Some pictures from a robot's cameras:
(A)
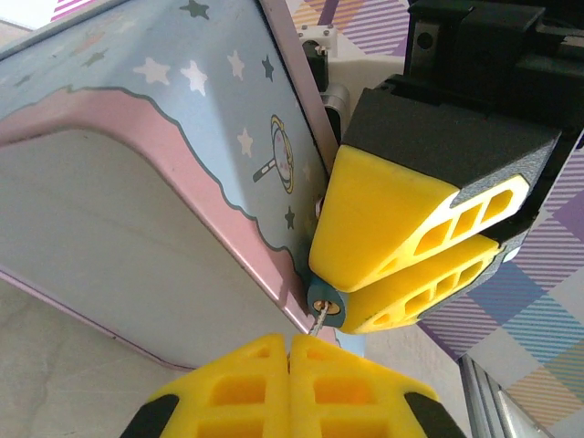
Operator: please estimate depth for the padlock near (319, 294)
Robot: 0.105 m
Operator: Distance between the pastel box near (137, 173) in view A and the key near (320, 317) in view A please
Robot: 0.068 m
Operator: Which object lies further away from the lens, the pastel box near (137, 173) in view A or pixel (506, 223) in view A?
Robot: pixel (506, 223) in view A
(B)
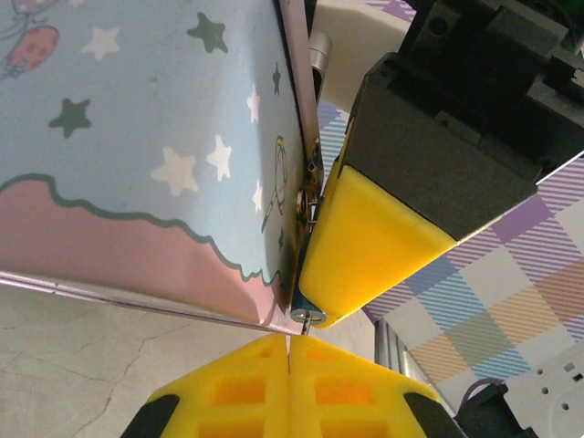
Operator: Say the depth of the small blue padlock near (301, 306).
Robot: 0.117 m
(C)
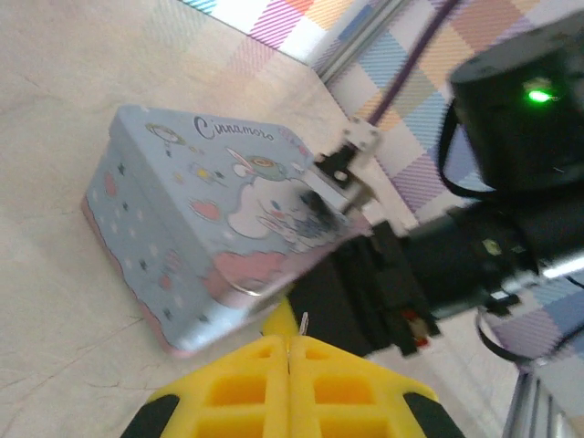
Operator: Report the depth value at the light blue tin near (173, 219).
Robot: 0.171 m
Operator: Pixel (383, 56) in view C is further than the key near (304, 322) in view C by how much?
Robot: 0.579 m
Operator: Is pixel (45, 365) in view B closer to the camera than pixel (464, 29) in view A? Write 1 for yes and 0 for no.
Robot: 0
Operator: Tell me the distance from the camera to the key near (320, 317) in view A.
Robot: 0.109 m
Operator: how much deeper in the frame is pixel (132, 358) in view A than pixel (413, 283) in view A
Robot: 0.096 m
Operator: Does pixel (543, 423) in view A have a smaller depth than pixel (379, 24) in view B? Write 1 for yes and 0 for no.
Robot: 0
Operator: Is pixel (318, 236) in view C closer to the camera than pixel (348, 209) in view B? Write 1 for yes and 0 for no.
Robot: 0
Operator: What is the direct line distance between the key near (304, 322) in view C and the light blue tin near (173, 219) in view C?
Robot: 0.091 m
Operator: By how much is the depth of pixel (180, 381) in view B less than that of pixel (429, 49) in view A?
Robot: 0.060 m
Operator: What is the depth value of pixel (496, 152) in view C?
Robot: 0.165 m
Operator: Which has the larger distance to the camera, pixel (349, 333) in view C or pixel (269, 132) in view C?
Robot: pixel (269, 132) in view C
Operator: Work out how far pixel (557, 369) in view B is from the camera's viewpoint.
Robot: 0.361 m
